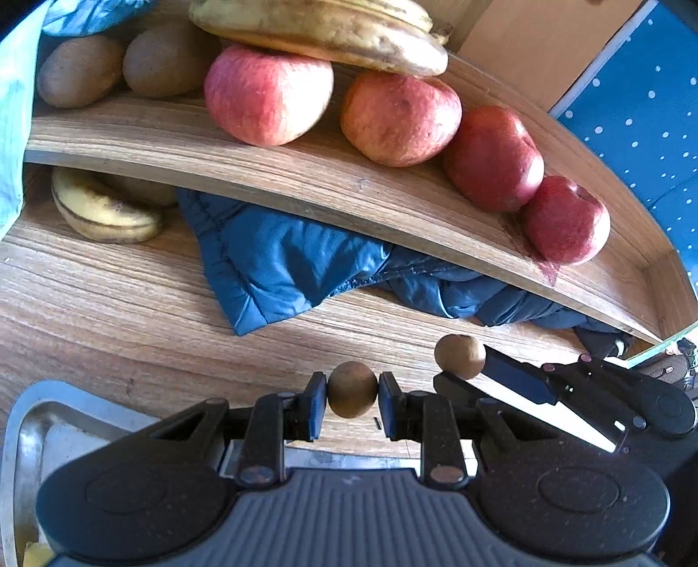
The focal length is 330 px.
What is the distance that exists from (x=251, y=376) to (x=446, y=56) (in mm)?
199

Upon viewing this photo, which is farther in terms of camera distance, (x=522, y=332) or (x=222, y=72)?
(x=522, y=332)

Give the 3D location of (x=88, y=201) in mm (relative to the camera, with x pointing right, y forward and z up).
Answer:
(-161, 142, 62)

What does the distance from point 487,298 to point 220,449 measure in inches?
8.26

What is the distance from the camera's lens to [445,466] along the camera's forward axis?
0.063 m

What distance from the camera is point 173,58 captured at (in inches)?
4.66

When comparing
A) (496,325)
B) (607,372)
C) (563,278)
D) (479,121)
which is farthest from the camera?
(496,325)

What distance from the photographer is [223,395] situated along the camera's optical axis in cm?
15.8

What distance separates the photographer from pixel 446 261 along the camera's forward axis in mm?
187

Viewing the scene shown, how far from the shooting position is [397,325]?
0.216 meters

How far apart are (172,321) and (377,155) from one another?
147 mm

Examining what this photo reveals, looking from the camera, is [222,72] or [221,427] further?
[222,72]

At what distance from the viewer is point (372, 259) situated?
0.591 feet

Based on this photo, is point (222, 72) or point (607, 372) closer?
point (222, 72)

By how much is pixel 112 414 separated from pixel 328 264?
0.460 ft

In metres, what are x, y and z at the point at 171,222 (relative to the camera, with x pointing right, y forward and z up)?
(-0.120, 0.186, 0.053)

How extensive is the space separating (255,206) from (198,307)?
0.221 ft

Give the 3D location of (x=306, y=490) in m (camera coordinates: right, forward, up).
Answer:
(-0.009, 0.055, -0.037)

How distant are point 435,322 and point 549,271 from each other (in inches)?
3.75

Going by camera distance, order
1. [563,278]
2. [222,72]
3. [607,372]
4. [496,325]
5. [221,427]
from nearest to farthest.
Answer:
1. [221,427]
2. [222,72]
3. [607,372]
4. [563,278]
5. [496,325]

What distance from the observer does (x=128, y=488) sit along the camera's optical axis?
0.046 m

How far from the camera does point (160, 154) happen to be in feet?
0.425

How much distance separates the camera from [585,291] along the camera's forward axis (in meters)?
0.215
